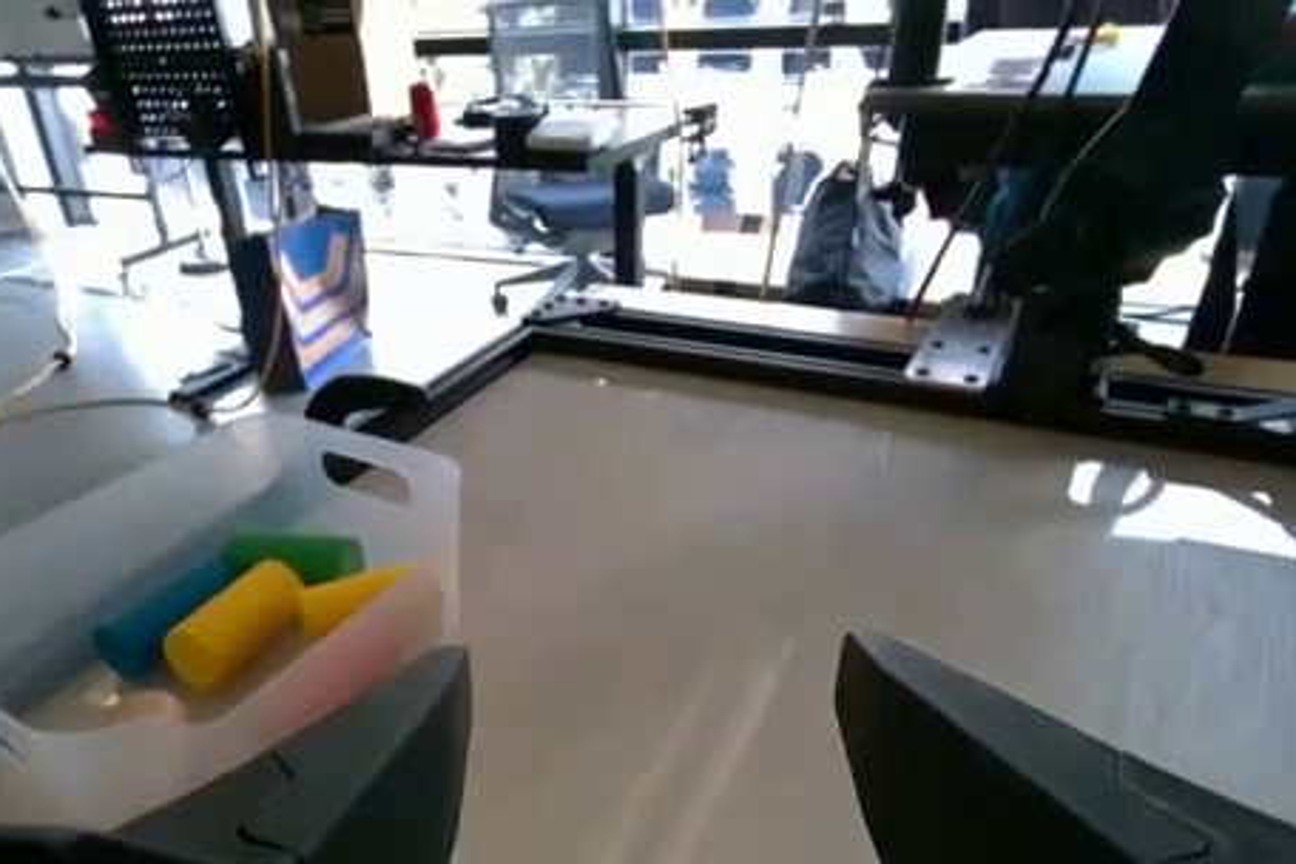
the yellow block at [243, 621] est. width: 2.9 centimetres
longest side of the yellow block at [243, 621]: 6.3 centimetres
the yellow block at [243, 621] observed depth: 38.5 centimetres
